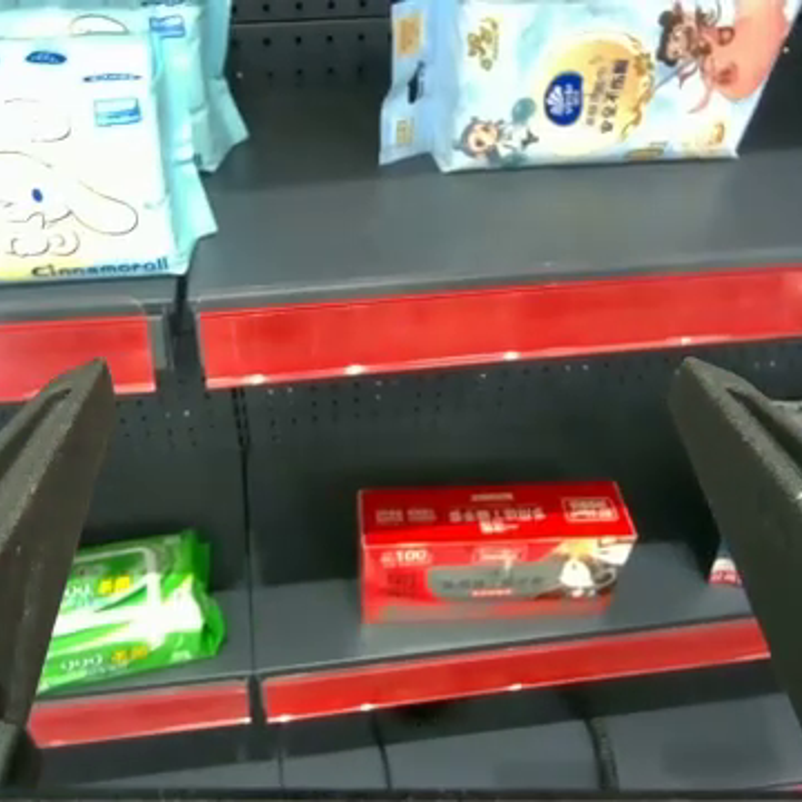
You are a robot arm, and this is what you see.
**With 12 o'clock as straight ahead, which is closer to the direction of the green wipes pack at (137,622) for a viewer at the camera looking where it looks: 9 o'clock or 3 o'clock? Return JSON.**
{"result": "9 o'clock"}

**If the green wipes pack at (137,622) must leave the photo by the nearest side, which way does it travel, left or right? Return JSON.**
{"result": "left"}

